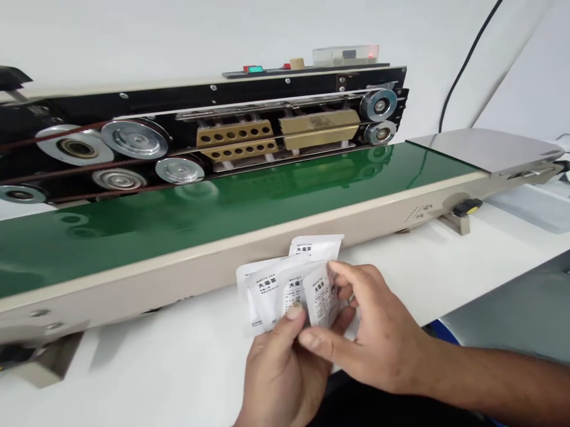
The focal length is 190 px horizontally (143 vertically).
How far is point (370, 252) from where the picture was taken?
0.914ft

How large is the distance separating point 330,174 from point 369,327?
0.286 meters

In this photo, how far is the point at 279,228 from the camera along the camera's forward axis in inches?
6.94

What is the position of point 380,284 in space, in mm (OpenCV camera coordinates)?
(95, 94, 172)

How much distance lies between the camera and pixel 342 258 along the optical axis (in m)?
0.280

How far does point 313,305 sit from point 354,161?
0.951ft

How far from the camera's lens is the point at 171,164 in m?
0.269

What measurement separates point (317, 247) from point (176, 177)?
0.690ft

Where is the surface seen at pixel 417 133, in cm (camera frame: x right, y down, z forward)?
(40.6, -32.7, 51.3)

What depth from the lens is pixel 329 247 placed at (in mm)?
205

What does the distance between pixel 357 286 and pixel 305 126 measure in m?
0.258

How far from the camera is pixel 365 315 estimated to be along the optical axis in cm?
15.3

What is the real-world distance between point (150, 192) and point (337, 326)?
0.320 m

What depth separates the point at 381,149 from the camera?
11.88 inches

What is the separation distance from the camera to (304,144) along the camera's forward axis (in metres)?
0.273

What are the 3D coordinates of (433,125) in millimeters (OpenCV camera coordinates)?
(450, -359, 499)

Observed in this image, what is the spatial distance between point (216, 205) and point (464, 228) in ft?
1.279

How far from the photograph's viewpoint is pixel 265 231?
177 millimetres
